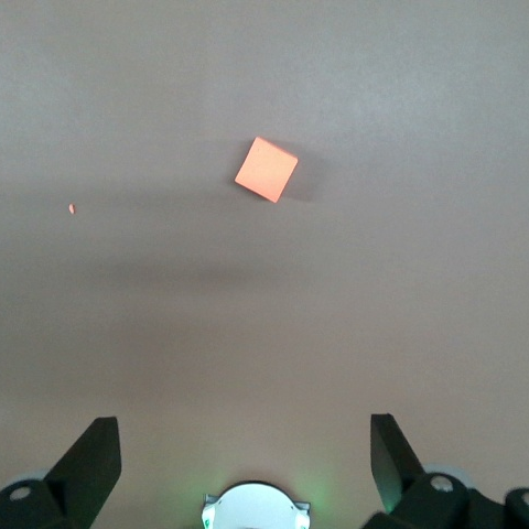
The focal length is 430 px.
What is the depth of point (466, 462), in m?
0.70
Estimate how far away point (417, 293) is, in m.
0.62
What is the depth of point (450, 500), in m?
0.10
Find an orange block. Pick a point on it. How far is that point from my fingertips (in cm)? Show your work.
Where the fingertips would meet: at (245, 421), depth ≈ 16.4 cm
Orange block: at (267, 168), depth ≈ 52.9 cm
Forward = object depth − fingertip depth = 52.9 − 16.4 = 36.5 cm
Right of the fingertips ≈ 0.3 cm
Down from the fingertips ≈ -18.1 cm
Total distance = √(forward² + right² + down²) = √(36.5² + 0.3² + (-18.1)²) = 40.7 cm
